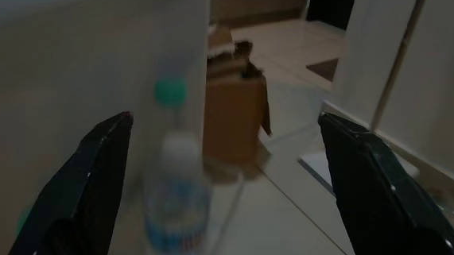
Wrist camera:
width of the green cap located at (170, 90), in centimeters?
Approx. 2.9 cm.
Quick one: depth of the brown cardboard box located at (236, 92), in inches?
Approx. 33.3 in.
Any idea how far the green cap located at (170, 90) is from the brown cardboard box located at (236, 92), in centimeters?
Approx. 56.1 cm.
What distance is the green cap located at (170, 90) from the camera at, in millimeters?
Approx. 299 mm.
